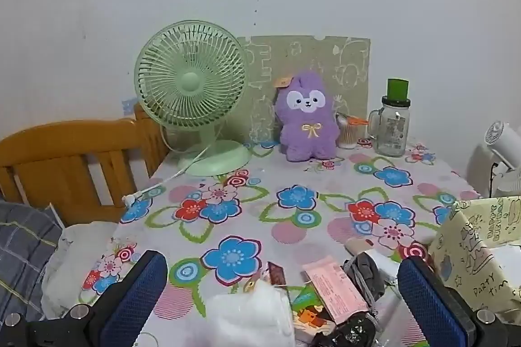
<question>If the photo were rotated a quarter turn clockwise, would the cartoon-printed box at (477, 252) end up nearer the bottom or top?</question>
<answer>bottom</answer>
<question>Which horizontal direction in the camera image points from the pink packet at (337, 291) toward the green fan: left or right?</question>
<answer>left</answer>
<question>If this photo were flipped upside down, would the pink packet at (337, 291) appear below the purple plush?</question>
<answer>no</answer>
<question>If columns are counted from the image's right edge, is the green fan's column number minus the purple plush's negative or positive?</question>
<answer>positive</answer>
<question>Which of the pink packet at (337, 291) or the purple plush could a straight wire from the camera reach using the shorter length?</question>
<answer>the pink packet</answer>
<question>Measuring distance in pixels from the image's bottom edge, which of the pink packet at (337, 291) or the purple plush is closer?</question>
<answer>the pink packet</answer>
